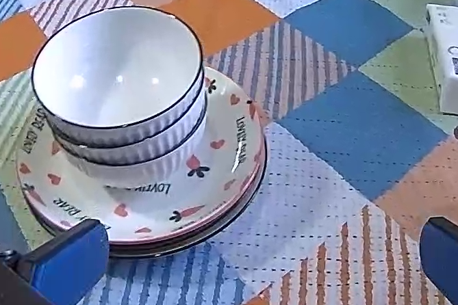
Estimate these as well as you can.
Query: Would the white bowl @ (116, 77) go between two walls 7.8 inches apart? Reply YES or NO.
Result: YES
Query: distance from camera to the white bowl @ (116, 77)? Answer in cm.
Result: Close to 35 centimetres.
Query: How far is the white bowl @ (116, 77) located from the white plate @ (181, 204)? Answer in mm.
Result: Straight line: 105 millimetres.
